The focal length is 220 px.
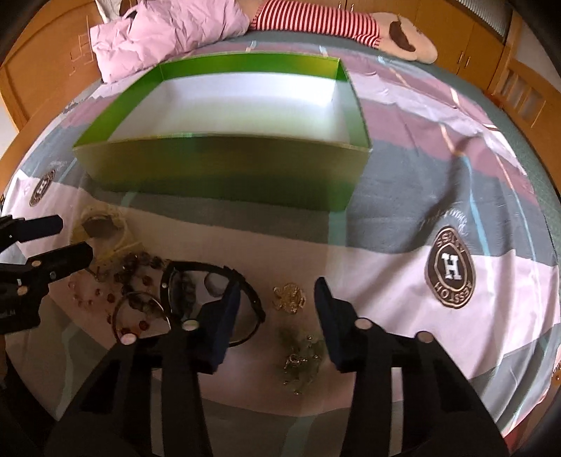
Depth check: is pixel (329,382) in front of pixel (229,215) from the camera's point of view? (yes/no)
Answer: Yes
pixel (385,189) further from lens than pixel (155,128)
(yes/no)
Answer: No
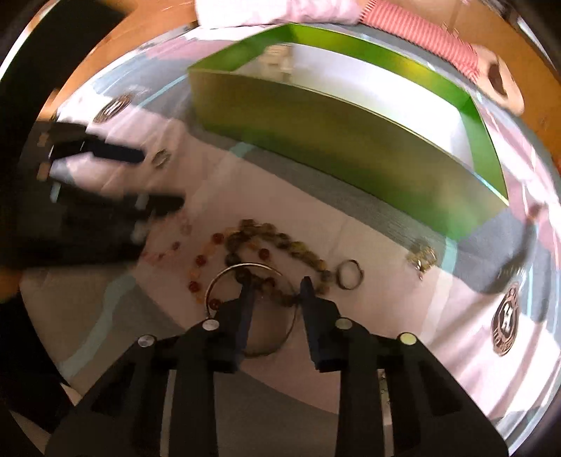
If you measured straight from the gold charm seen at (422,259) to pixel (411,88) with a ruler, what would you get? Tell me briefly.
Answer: Roughly 0.236 metres.
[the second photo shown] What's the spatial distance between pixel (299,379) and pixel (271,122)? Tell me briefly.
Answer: That's roughly 0.180 metres.
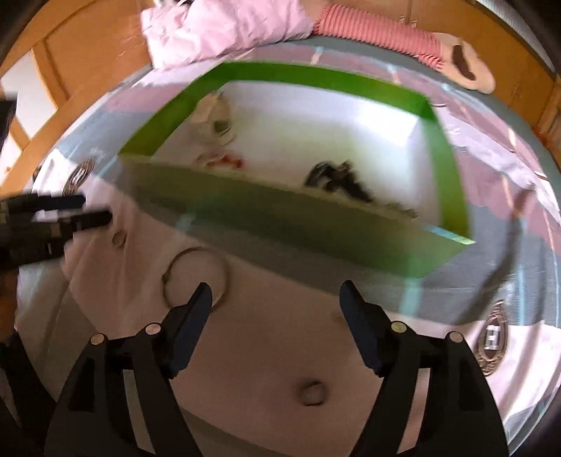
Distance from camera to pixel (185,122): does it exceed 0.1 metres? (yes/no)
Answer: Yes
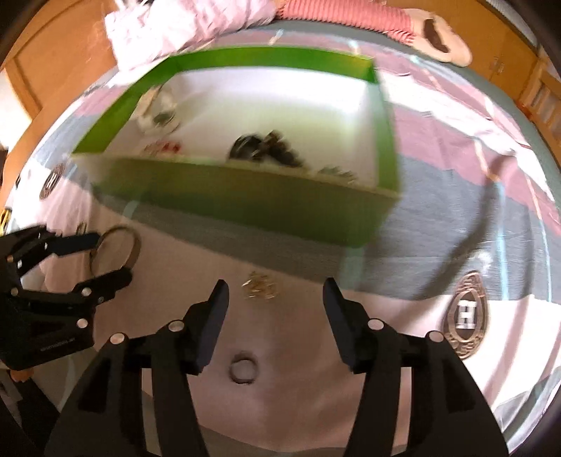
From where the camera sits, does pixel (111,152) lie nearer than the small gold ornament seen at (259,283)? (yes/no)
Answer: No
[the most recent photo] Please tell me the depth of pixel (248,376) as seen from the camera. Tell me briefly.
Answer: Roughly 0.121 metres from the viewpoint.
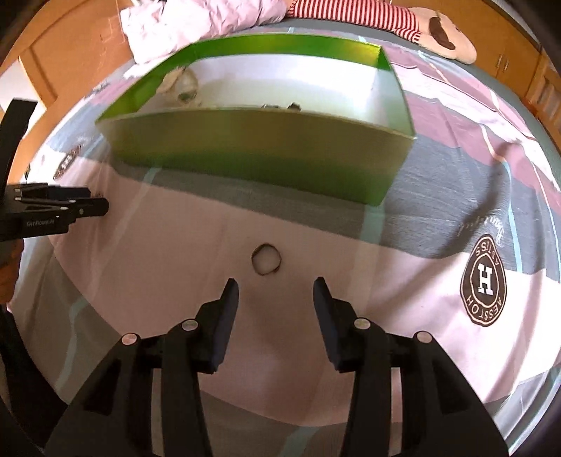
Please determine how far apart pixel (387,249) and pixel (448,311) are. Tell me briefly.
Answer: Somewhere around 0.070 metres.
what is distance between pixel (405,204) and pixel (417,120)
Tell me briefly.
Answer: Estimated: 0.146 metres.
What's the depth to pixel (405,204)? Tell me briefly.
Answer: 0.155 metres.
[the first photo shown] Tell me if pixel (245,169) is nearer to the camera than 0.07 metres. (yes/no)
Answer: No
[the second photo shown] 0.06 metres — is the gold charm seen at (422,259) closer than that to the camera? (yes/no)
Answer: No
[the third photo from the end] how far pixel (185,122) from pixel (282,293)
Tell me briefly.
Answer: roughly 0.212 metres
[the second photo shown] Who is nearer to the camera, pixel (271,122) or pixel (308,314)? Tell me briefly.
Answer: Pixel (308,314) is nearer.
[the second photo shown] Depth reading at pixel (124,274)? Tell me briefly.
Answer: Depth: 0.134 metres.
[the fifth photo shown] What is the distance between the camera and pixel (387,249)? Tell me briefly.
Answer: Roughly 0.141 metres from the viewpoint.
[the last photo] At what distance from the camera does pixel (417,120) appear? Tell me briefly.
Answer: About 0.205 metres.
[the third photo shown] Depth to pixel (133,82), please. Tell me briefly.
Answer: Somewhere near 0.426 metres.
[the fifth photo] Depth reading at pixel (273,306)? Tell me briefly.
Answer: The camera is 0.131 metres from pixel (273,306).
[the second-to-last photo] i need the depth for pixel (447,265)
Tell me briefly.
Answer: It's 0.144 metres away.
